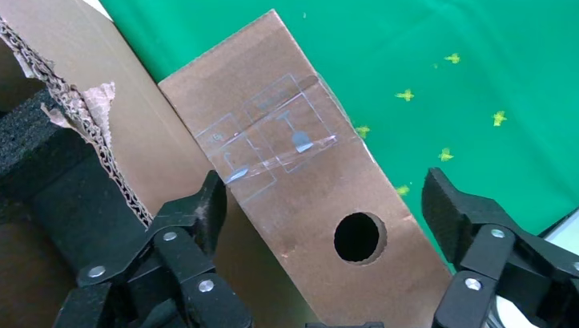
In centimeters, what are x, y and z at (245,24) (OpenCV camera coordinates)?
(-4.5, -14.5, 36.4)

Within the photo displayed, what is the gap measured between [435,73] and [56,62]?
1.099ft

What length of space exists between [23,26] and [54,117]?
0.051 meters

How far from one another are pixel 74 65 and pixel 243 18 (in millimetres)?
203

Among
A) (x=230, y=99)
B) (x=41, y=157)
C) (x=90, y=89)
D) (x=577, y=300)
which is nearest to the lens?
(x=577, y=300)

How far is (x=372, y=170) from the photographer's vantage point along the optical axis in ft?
0.454

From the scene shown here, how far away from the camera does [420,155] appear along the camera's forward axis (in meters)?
0.372

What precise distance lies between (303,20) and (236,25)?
0.227 ft

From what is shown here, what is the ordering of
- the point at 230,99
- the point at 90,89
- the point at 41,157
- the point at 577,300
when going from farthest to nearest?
the point at 41,157 → the point at 90,89 → the point at 230,99 → the point at 577,300

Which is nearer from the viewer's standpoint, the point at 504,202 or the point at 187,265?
the point at 187,265

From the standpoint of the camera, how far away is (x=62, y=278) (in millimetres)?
418

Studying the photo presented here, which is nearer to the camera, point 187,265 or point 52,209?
point 187,265

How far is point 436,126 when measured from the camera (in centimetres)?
37.1

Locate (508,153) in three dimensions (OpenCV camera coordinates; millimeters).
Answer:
(241, -12, 373)

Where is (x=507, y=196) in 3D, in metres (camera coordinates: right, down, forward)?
(0.242, 0.036, 0.376)

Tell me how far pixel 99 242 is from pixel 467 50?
472mm

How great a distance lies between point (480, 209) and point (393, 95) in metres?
0.266

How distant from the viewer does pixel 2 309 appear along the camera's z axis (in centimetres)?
37.4

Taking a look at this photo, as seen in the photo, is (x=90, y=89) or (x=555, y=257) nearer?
(x=555, y=257)

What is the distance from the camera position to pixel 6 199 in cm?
38.5

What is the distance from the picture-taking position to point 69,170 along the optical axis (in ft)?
1.366

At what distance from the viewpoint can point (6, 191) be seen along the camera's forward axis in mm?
366

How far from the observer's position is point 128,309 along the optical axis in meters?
0.104
